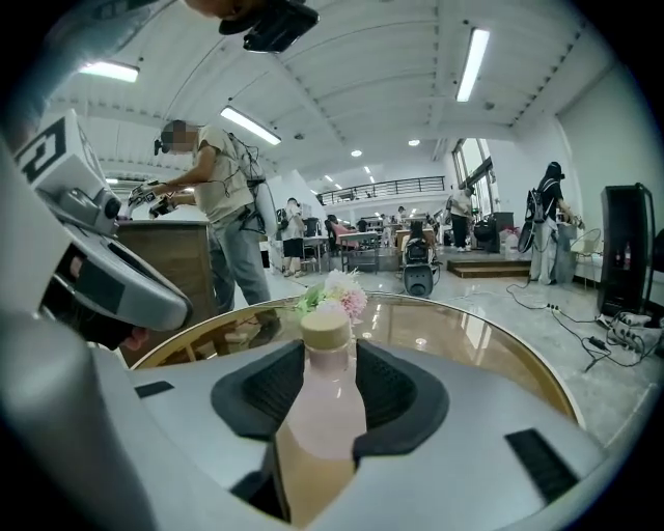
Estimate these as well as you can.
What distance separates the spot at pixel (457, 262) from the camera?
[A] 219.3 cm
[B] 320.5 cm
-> A
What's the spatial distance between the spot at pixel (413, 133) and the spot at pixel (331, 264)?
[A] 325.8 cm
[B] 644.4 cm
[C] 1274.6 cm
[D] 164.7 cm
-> A
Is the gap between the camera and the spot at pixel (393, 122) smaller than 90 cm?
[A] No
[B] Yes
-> A
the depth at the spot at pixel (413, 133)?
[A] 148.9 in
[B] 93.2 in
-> B
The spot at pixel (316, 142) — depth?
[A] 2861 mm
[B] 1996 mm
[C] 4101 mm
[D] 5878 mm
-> A
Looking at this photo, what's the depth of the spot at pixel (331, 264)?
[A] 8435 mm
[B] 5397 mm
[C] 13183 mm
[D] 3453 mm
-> D
